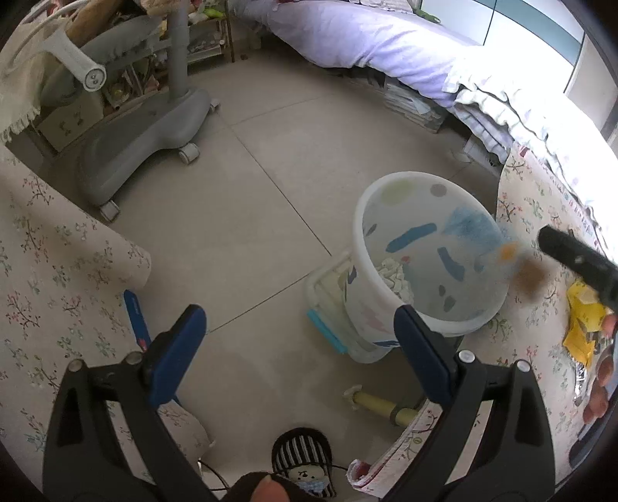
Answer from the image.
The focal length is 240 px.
Estimate the camera's range to the point at x=195, y=204. -> 585 millimetres
Estimate the camera's range to the point at x=254, y=312. -> 464 millimetres
Estimate the camera's range to the point at x=267, y=95. -> 853 millimetres
Estimate the camera's range to the point at x=417, y=281. -> 353 millimetres
